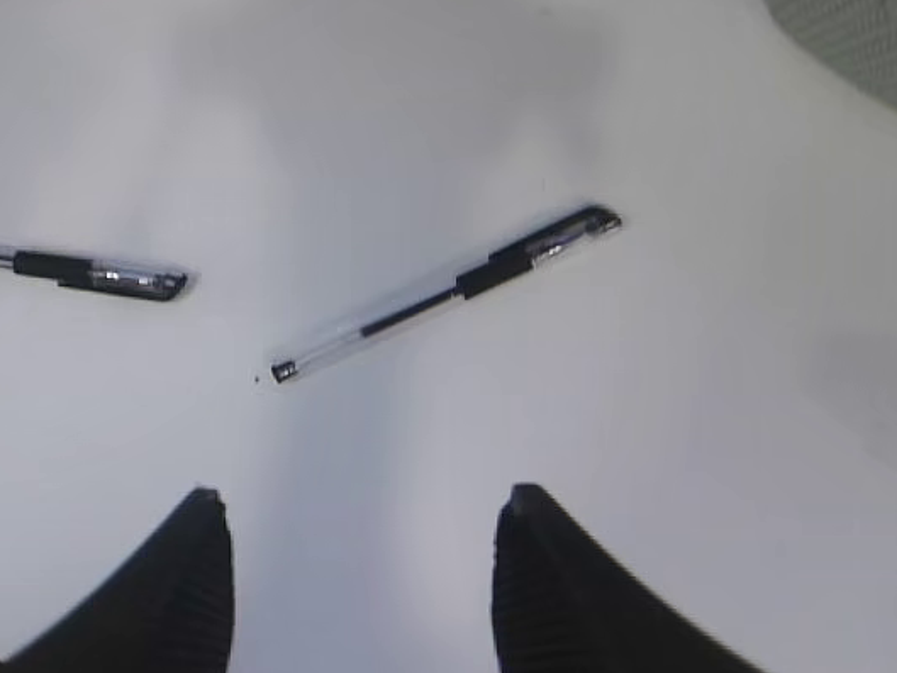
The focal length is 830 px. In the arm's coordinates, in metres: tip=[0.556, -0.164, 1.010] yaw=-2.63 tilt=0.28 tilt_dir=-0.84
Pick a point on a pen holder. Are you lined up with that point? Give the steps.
Pen holder: pixel (841, 7)
Spot straight below the gripper: (383, 319)
Error right in the picture ≈ 0.151 m
Error up in the picture ≈ 0.110 m
Picture right, in the arm's axes = (cos(yaw), sin(yaw)) = (cos(-2.63), sin(-2.63)) = (-0.872, -0.490)
Picture up, in the arm's axes = (-sin(yaw), cos(yaw)) = (0.490, -0.872)
Move = error right · picture right + error up · picture up = 0.151 · (-0.872, -0.490) + 0.110 · (0.490, -0.872) = (-0.078, -0.170) m
New position = tip + move = (0.556, -0.164) + (-0.078, -0.170) = (0.478, -0.334) m
Length of the move = √((-0.078)² + (-0.170)²) = 0.187 m
Lined up (within 0.02 m)? 0.187 ≥ 0.02, so no
